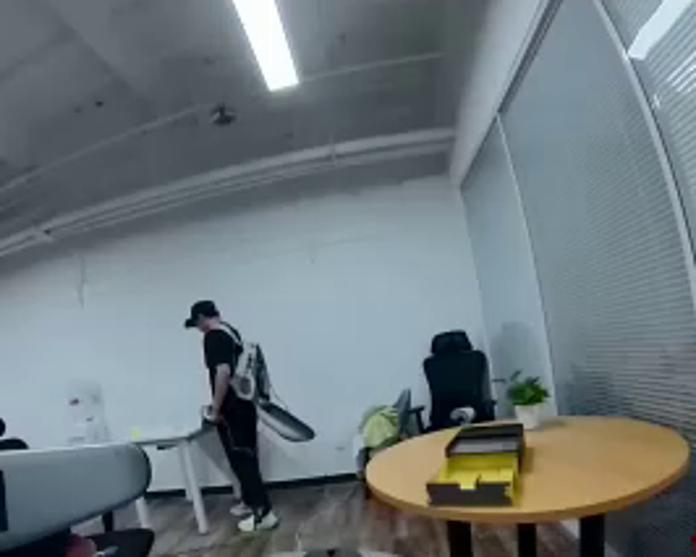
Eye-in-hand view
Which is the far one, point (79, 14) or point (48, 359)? Point (48, 359).
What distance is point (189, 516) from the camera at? Roughly 259 cm.
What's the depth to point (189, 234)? Roughly 358 cm.
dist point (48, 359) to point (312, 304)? Roughly 285 cm.
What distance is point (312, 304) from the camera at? Roughly 338 cm.
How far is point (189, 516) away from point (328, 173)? Roughly 316 cm.
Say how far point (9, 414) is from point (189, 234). Roughly 288 cm.
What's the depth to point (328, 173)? Roughly 361 cm.
